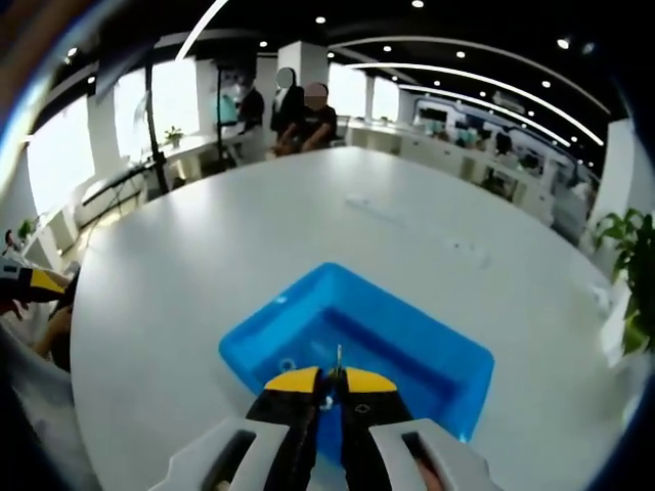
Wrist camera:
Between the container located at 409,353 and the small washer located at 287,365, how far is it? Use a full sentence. Measured in 3D, the distance from the small washer located at 287,365 to the container located at 409,353 is 10.7cm.
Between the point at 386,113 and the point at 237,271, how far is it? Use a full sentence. Measured in 3D, the distance from the point at 237,271 to the point at 386,113 is 588.0cm.
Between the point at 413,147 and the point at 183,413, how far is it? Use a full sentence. Measured in 3D, the distance from the point at 183,413 to the point at 413,147 is 269.3cm.
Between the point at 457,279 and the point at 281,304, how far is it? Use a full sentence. Measured in 3D, the distance from the point at 281,304 to the point at 457,279 is 23.7cm.
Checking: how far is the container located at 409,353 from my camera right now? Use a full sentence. The distance from the camera to the container located at 409,353 comes out to 17.1cm.
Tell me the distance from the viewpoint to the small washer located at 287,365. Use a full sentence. The small washer located at 287,365 lies at roughly 16.6cm from the camera.
